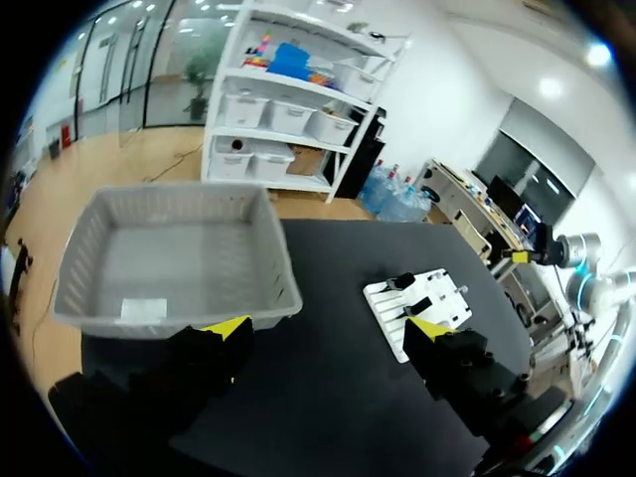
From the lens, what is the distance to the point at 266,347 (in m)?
0.24

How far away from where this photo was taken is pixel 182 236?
0.31 meters

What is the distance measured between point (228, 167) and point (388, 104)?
5.366 ft

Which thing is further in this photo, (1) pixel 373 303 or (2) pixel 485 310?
(2) pixel 485 310

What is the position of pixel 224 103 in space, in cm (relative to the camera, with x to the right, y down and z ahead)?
(-73.5, -98.6, 110.9)

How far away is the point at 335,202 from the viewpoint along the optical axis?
204.3 centimetres

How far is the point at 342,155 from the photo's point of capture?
1.78m

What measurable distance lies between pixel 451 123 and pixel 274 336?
118.39 inches

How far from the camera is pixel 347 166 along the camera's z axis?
173.5 cm

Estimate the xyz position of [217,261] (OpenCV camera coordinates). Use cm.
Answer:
(-18.0, 3.1, 30.7)

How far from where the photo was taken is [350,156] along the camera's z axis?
5.422 ft

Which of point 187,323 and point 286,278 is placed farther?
point 286,278

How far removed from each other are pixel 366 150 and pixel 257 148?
94.2 cm

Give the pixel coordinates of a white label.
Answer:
(145, 308)

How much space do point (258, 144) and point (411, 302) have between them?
158.6 centimetres

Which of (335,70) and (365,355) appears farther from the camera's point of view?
(335,70)

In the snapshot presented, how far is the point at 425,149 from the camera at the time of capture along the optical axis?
90.95 inches

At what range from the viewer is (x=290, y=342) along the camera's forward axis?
262mm
